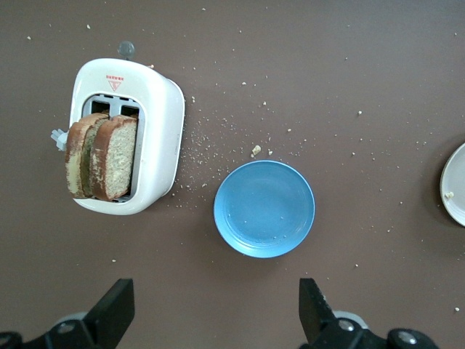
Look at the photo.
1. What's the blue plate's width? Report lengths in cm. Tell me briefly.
20 cm
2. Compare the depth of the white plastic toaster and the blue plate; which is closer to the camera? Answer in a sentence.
The nearer one is the white plastic toaster.
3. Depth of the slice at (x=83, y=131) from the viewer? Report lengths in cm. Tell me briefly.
Close to 33 cm.
